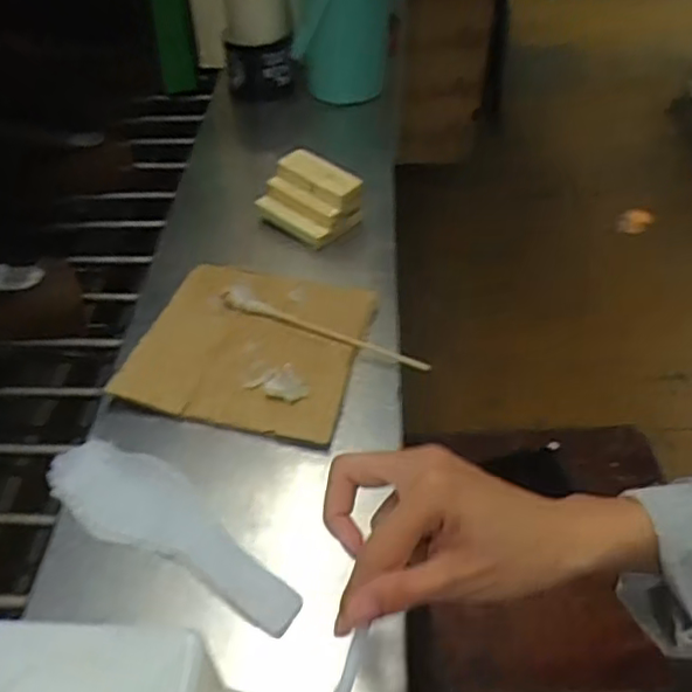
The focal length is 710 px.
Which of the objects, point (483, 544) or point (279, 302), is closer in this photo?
point (483, 544)

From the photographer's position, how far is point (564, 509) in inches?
14.21

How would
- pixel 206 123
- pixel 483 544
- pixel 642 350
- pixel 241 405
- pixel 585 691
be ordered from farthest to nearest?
pixel 642 350, pixel 206 123, pixel 585 691, pixel 241 405, pixel 483 544

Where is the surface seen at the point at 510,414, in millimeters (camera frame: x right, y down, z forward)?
(374, 156, 1615)

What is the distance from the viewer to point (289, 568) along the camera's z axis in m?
0.454

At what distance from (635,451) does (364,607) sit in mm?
564

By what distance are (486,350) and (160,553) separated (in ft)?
4.797

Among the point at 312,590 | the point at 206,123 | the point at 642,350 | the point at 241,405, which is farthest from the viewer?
the point at 642,350

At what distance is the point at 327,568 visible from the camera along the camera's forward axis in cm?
45.3

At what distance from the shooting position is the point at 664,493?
0.374 m

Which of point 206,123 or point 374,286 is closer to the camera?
point 374,286

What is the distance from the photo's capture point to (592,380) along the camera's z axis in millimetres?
1749

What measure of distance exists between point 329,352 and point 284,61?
49.2 cm

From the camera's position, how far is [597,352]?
6.062ft

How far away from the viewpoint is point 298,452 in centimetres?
51.9

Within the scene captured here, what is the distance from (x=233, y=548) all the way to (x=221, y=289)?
254mm

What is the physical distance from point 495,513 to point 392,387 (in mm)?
240

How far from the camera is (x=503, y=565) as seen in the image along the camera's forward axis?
0.338m

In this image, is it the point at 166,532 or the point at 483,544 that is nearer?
the point at 483,544

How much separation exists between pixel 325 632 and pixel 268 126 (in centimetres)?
74.7

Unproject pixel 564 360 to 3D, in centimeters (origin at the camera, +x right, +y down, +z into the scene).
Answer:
(57.1, 3.8, 185.8)

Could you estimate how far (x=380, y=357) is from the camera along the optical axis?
0.591 m

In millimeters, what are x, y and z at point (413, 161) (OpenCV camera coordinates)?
(226, -619, 2384)
